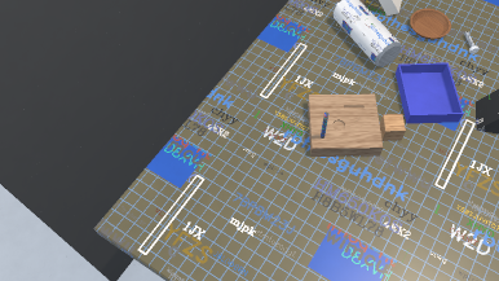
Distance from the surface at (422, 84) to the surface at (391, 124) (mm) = 123 mm
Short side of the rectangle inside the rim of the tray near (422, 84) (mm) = 78 mm
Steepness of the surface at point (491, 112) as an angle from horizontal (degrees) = 63 deg
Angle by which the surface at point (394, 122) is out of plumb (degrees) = 90 deg
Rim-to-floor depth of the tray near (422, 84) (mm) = 22 mm
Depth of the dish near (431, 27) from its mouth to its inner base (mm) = 11 mm
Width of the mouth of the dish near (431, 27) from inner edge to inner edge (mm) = 65 mm
